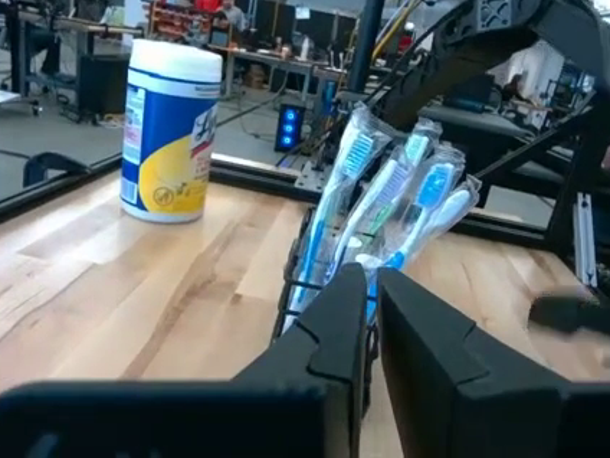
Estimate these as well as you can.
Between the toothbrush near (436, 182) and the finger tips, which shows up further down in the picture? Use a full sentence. The finger tips are further down in the picture.
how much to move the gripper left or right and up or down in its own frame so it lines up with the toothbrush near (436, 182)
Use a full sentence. To line the gripper up with the toothbrush near (436, 182) in its own frame, it should move 6.7 centimetres to the right and 4.4 centimetres down.
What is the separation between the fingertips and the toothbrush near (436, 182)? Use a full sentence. The toothbrush near (436, 182) is located 23.7 centimetres from the end effector's fingertips.
